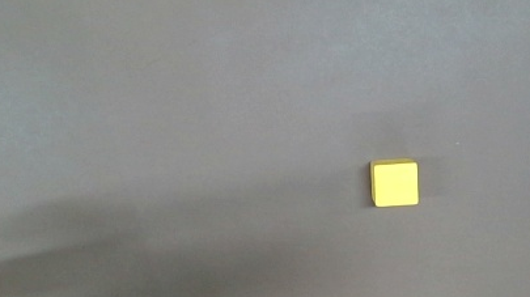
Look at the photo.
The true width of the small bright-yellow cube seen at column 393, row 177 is 5 cm.
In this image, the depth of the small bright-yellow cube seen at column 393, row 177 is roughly 58 cm.
